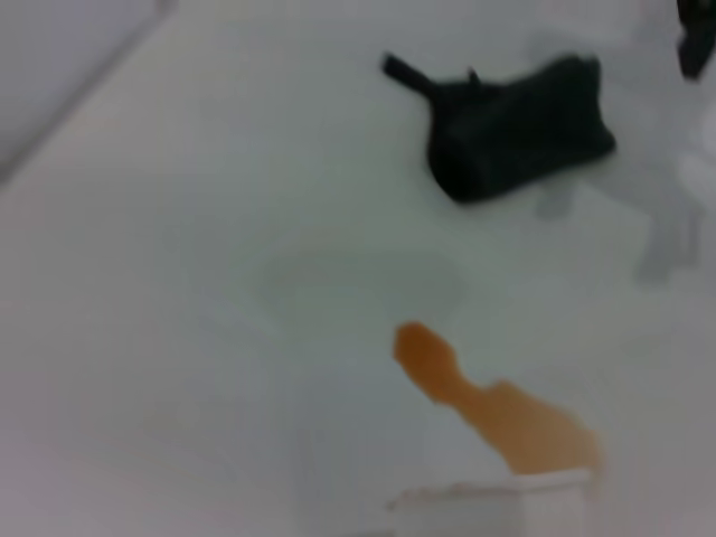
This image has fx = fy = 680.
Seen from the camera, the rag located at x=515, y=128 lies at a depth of 39.3 centimetres.
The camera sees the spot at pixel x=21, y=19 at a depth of 37.0 centimetres.
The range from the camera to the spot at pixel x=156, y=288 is 34.5 centimetres.
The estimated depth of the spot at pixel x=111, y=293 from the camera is 34.2 centimetres.
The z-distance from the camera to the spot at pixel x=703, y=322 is 34.3 centimetres.
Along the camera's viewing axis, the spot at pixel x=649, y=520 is 27.8 centimetres out.
